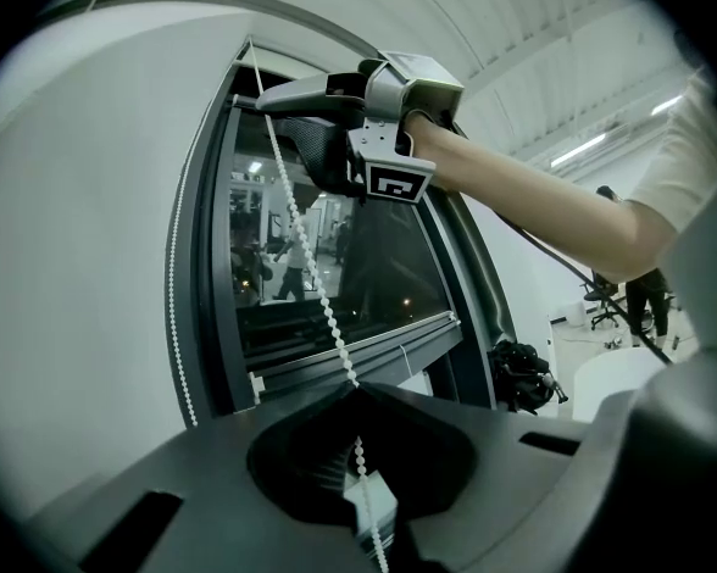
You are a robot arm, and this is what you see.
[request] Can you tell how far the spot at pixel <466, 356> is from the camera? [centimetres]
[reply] 57.7cm, roughly.
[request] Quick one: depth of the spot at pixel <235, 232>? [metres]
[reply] 0.276m from the camera.
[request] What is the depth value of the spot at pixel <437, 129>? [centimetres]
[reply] Approximately 12.5cm.
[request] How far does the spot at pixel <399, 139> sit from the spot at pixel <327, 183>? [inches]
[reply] ~3.2in
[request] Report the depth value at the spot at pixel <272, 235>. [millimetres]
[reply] Depth: 310mm.
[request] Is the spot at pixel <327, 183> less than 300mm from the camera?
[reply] yes
